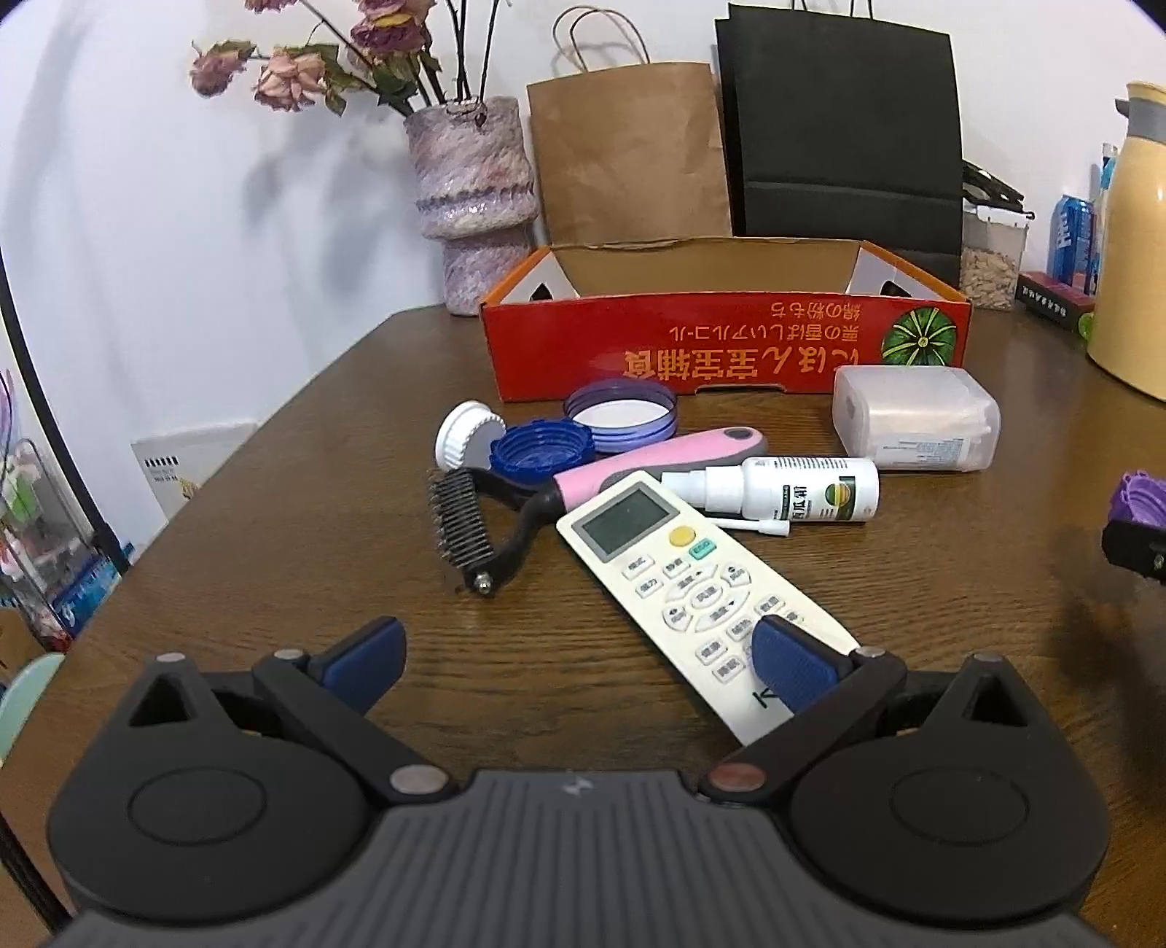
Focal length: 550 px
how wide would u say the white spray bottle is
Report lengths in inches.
1.1 inches
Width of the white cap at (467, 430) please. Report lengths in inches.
1.1 inches
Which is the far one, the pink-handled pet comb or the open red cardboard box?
the open red cardboard box
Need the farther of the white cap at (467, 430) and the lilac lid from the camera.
the lilac lid
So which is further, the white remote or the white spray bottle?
the white spray bottle
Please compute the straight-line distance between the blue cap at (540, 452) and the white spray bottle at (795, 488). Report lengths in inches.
4.9 inches
